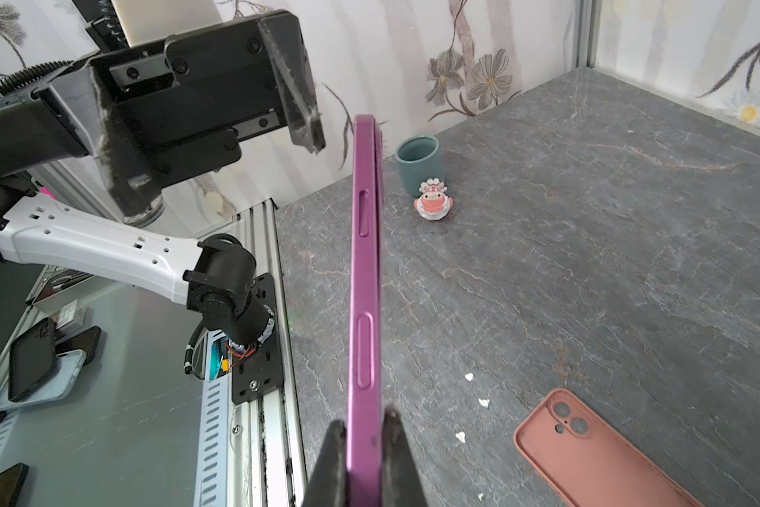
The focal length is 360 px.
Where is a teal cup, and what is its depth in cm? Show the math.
Position in the image: (419, 154)
Edges: (399, 172), (443, 158)
Size in pixels = √((443 - 399)² + (172 - 158)²) = 46 px
True size ≈ 7.4 cm
Depth = focal length · true size / size in pixels = 360 · 7.4 / 46 = 57.9 cm
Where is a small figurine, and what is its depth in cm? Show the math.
Position in the image: (433, 205)
Edges: (422, 182), (441, 218)
Size in pixels = √((441 - 422)² + (218 - 182)²) = 41 px
True size ≈ 6.4 cm
Depth = focal length · true size / size in pixels = 360 · 6.4 / 41 = 56.2 cm
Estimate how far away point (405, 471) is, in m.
0.074
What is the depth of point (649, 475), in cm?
30.4
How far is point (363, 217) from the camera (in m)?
0.115
